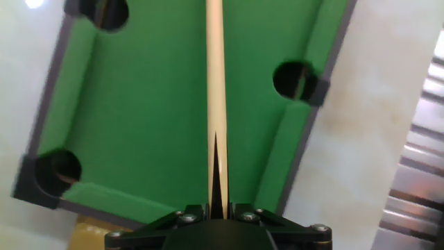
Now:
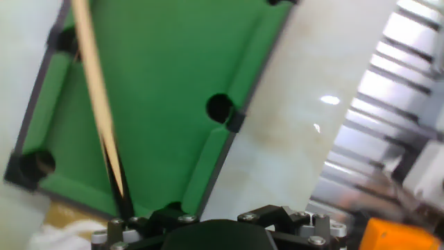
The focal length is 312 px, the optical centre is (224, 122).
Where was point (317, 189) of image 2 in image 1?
[396, 179]
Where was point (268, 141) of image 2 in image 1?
[338, 125]
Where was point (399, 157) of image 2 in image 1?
out of view
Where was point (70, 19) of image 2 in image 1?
out of view
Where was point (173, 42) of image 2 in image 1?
out of view
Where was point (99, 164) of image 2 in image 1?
[142, 165]
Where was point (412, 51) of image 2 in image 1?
out of view
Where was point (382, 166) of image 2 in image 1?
out of view
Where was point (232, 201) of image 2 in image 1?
[297, 203]
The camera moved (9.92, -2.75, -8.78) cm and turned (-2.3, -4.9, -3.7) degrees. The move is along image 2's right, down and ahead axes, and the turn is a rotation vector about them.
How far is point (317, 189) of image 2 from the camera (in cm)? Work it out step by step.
In image 1: (396, 179)
Lens distortion: small
Without the rotation = (396, 179) rotated by (2.3, 4.9, 3.7) degrees = (427, 181)
Parallax in x = 427 - 317 = 110 px
Pixels from centre = 427 - 224 = 203 px
Depth = (focal length · move right - pixels from centre · move ahead) / parallax = (312 · 9.92 - 203 · (-8.78)) / 110 = (3095.04 - (-1782.34)) / 110 = 4877.38 / 110 = 44.3 cm
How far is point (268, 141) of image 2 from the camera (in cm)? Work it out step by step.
In image 1: (338, 125)
Lens distortion: small
Without the rotation = (338, 125) rotated by (2.3, 4.9, 3.7) degrees = (369, 121)
Parallax in x = 369 - 268 = 101 px
Pixels from centre = 369 - 224 = 145 px
Depth = (focal length · move right - pixels from centre · move ahead) / parallax = (312 · 9.92 - 145 · (-8.78)) / 101 = (3095.04 - (-1273.1)) / 101 = 4368.14 / 101 = 43.2 cm
